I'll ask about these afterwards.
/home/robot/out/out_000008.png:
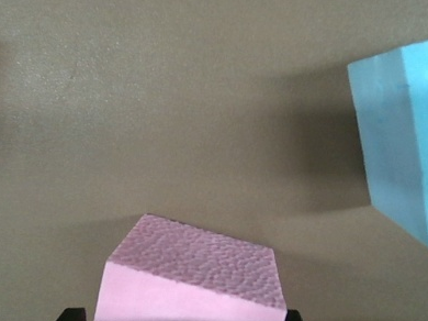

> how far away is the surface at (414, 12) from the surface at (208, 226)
0.122 meters
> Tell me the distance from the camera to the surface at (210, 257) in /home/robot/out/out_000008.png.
0.157 meters
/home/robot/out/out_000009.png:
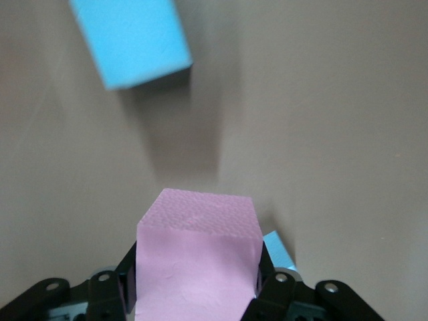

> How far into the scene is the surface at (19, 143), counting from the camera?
0.245 meters
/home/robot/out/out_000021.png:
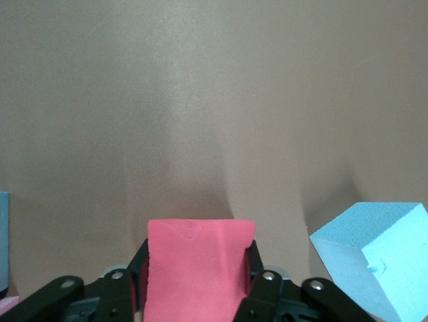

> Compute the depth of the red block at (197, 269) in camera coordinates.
0.138 meters
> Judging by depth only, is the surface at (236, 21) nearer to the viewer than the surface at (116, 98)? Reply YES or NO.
NO
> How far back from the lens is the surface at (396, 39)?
0.276 meters
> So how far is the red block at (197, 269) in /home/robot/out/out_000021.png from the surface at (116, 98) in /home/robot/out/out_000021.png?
0.140 meters
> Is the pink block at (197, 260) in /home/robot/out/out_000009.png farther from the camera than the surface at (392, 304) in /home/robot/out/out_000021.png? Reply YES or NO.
NO
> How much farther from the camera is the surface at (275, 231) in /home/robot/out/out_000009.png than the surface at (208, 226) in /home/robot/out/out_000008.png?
0.096 meters
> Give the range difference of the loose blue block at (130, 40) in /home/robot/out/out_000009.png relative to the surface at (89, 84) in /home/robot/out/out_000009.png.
-0.062 meters
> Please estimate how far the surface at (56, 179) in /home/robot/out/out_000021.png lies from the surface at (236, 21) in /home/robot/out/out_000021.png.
0.199 meters
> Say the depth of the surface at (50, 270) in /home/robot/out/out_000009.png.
0.288 meters
